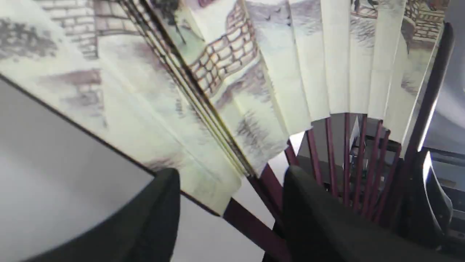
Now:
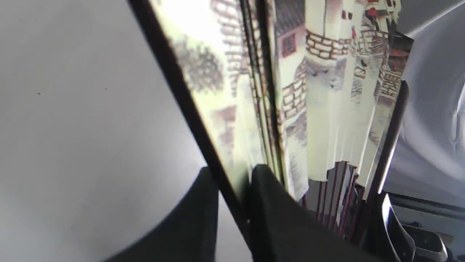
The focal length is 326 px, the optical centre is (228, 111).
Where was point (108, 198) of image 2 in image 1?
[106, 161]
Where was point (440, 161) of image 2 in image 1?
[450, 109]
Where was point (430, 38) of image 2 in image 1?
out of view
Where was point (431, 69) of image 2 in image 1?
[450, 13]
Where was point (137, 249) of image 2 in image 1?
on the gripper
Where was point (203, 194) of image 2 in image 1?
on the gripper
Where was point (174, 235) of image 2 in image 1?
on the gripper
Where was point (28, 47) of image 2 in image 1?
out of view
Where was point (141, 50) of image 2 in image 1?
out of view
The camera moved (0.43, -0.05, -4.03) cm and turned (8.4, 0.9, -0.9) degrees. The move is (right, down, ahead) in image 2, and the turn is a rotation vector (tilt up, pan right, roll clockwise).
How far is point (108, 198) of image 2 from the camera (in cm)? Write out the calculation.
Same point in image 1: (106, 161)
Lens distortion: small
Without the rotation = (106, 161) rotated by (-8.4, -0.9, 0.9) degrees = (95, 210)
Parallax in x = 95 − 108 = -13 px
Pixels from centre = 95 − 228 = -133 px
Depth = (focal length × move right − pixels from centre × move ahead) / parallax = (326 × 0.43 − (-133) × (-4.03)) / (-13) = (140.18 − 535.99) / (-13) = -395.81 / (-13) = 30.4 cm
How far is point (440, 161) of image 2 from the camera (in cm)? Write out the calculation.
Same point in image 1: (450, 109)
Lens distortion: small
Without the rotation = (450, 109) rotated by (-8.4, -0.9, 0.9) degrees = (445, 160)
Parallax in x = 445 − 440 = 5 px, too small to triangulate
Depth ≈ 221.9 cm
